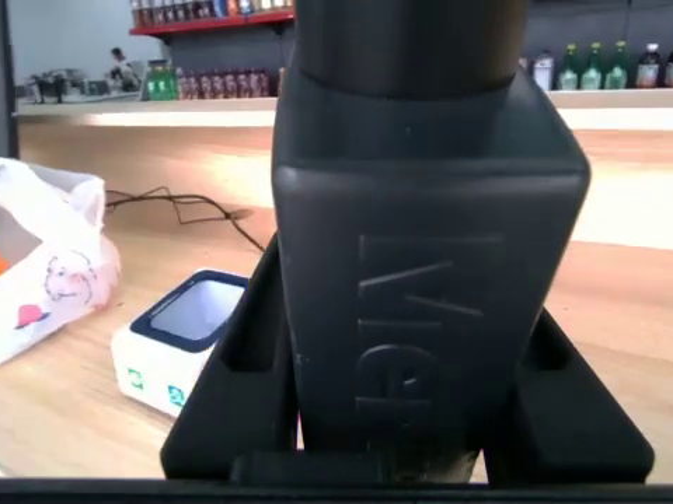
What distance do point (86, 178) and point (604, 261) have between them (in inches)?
24.70

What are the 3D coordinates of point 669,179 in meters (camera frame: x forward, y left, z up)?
(0.479, -0.353, 0.077)

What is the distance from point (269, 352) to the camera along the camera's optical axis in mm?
85

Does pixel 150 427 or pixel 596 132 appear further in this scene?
pixel 596 132

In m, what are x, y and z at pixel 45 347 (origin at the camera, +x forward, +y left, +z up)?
(0.449, 0.280, -0.093)

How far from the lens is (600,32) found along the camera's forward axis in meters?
1.70

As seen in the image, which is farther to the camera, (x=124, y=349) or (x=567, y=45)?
(x=567, y=45)

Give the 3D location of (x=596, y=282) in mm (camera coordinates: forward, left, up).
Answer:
(457, -261, -31)

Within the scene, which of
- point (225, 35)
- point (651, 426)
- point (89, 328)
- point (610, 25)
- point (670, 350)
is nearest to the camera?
point (651, 426)

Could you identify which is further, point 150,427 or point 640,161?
point 640,161

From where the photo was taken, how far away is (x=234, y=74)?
2.13 m

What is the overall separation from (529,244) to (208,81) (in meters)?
2.26

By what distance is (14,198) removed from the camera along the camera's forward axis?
0.56 m

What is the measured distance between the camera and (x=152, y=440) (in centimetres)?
32.9

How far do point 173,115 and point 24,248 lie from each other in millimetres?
260

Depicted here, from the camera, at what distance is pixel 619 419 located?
0.233 ft

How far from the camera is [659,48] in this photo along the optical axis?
1.63 meters

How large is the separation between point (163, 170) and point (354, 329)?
2.755 ft

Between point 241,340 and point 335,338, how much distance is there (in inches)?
1.13

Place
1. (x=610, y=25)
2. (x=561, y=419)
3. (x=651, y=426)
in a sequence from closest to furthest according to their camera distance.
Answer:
1. (x=561, y=419)
2. (x=651, y=426)
3. (x=610, y=25)

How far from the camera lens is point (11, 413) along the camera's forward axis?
374mm

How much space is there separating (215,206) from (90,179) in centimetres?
21.8

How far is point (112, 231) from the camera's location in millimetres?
731
